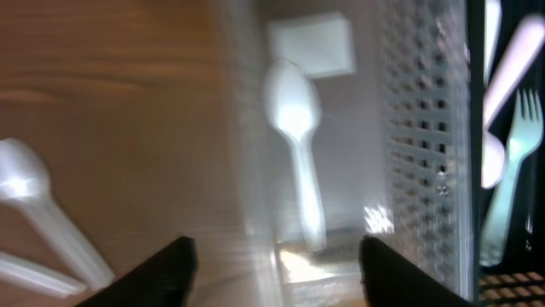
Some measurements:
**If the gripper's lateral error is its position minus the white spoon seen at (526, 41)'s, with rightward positive in the camera view, is that error negative or positive?**
Negative

**Should a person facing the camera turn left to look at the white fork seen at (526, 126)?**
Yes

